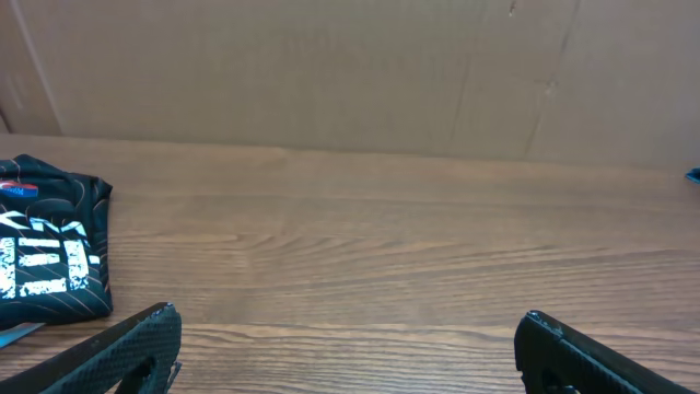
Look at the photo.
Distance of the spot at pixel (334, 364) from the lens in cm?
26.7 cm
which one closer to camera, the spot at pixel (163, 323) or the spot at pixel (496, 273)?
The spot at pixel (163, 323)
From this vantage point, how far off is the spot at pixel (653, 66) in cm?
57.1 cm
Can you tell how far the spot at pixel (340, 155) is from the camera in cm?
60.0 cm
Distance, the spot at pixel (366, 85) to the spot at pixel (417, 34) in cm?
10.5 cm
